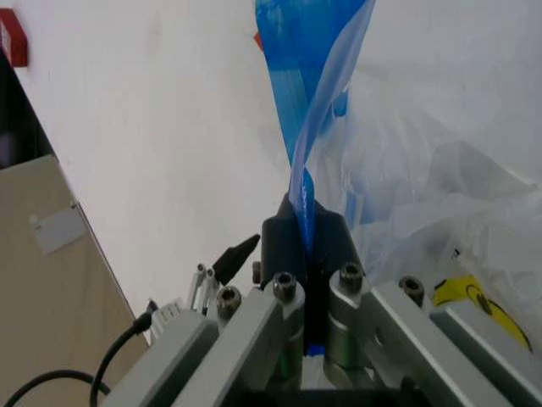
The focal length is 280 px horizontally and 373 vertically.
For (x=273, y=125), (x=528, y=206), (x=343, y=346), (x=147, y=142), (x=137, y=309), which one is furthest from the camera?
(x=137, y=309)

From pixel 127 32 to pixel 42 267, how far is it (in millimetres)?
1865

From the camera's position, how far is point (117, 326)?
6.384ft

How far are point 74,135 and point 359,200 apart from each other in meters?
0.798

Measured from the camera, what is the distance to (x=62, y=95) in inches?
29.12

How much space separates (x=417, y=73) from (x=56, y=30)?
80.7cm

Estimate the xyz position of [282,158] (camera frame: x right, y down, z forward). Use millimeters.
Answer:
(22, -53, 396)

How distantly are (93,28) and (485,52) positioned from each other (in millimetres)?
683

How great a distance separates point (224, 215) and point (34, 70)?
0.748 meters

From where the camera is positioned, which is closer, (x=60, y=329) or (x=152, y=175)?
(x=152, y=175)

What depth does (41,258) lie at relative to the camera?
1.827m

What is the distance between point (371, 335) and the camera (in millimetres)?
80

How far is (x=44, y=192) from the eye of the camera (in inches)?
78.13

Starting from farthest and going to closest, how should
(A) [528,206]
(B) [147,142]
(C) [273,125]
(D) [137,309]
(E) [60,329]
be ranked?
(E) [60,329]
(D) [137,309]
(B) [147,142]
(C) [273,125]
(A) [528,206]

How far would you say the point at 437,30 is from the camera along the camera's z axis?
257 millimetres

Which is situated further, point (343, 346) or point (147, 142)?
point (147, 142)

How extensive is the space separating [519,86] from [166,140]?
517 millimetres

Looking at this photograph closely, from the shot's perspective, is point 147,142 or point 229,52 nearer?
point 229,52

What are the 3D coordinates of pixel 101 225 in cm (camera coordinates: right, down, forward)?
(-49.8, 3.9, 81.8)

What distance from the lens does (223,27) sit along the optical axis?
39.9cm

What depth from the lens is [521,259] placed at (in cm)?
22.7

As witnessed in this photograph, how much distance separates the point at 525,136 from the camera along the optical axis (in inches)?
9.45

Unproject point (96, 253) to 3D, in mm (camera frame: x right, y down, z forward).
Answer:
(-1269, 257, 2023)
